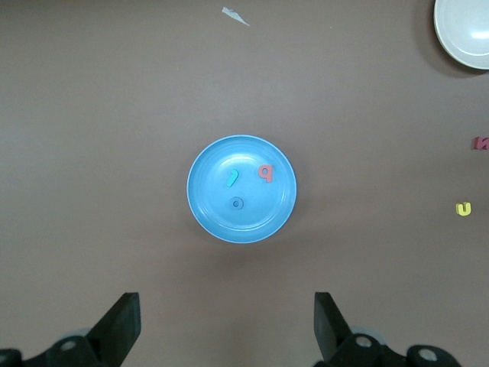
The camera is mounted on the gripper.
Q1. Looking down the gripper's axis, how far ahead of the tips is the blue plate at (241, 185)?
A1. 15.3 in

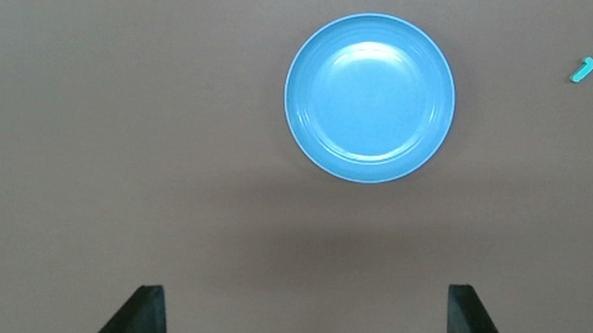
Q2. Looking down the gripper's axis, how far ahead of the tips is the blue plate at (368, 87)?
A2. 16.3 in

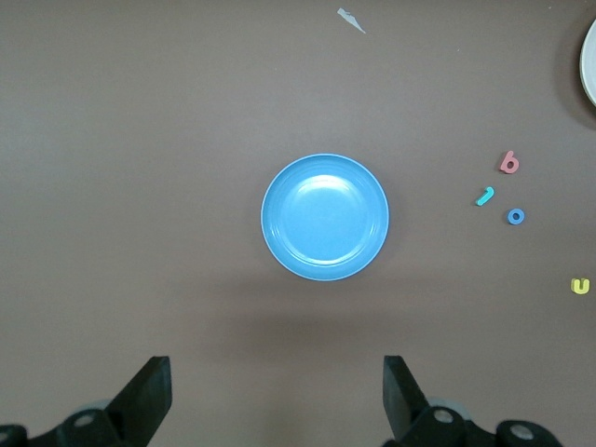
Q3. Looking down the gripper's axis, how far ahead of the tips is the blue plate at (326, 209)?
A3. 16.3 in

